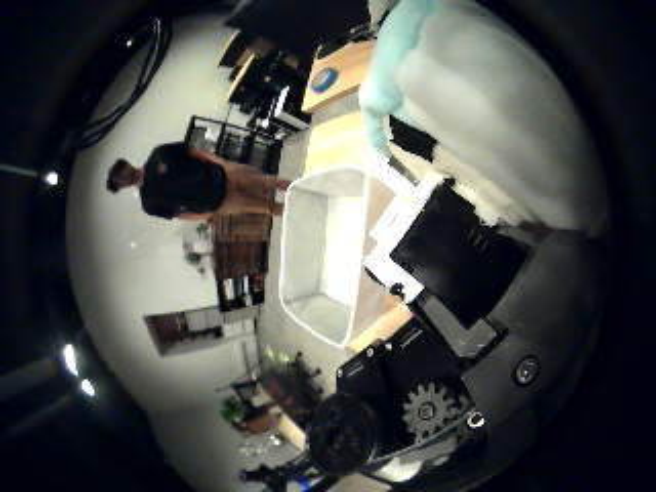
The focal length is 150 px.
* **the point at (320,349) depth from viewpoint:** 1591 mm
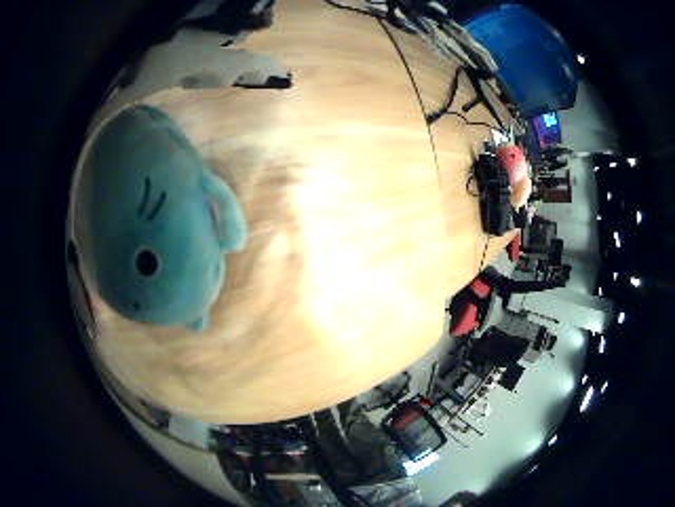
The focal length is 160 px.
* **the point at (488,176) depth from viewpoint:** 262 mm
